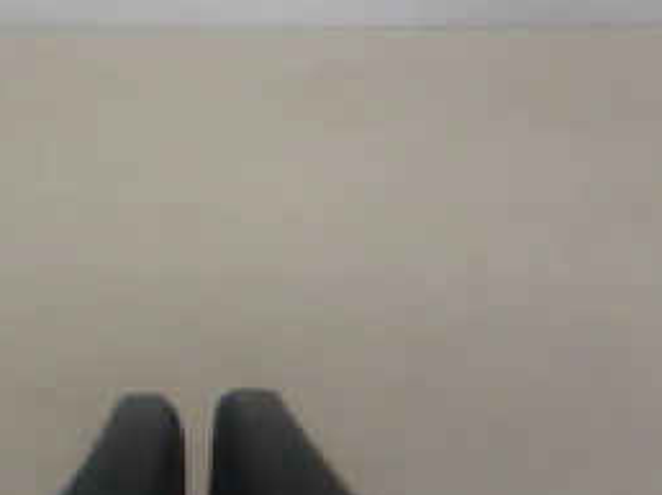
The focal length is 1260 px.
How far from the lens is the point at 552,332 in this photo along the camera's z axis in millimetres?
479

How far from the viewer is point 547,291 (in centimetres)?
50.1

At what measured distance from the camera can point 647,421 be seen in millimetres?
439

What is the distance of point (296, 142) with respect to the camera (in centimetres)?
59.3

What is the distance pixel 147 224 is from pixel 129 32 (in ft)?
0.679

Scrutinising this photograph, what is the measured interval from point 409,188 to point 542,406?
150 millimetres

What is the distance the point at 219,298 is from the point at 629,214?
0.188 metres

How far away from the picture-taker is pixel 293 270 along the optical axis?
50.0 centimetres

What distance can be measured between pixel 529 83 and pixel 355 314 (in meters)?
0.236

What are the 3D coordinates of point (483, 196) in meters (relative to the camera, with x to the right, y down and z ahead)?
(0.066, -0.023, 0.560)

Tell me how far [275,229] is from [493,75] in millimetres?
199

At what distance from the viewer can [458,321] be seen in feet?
1.571

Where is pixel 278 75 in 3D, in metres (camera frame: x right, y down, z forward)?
(-0.027, -0.090, 0.656)

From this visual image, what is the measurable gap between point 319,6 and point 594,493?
1.208 feet

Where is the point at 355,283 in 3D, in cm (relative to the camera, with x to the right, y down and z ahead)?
(0.9, 1.4, 49.5)

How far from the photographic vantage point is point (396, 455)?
0.413 m

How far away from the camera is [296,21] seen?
2.295ft

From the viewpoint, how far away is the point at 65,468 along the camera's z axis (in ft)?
1.296
